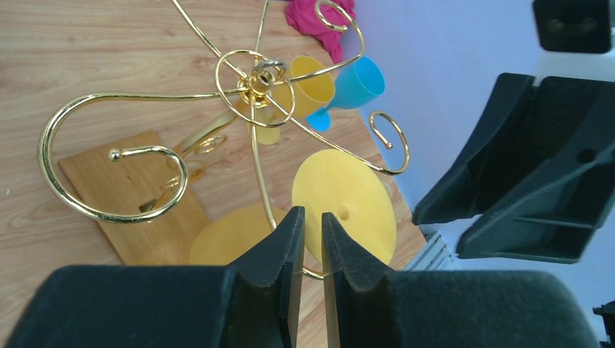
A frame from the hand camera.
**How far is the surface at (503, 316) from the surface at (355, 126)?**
~76.3 cm

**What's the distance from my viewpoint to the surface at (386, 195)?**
~18.6 cm

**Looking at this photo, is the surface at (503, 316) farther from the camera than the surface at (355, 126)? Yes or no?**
no

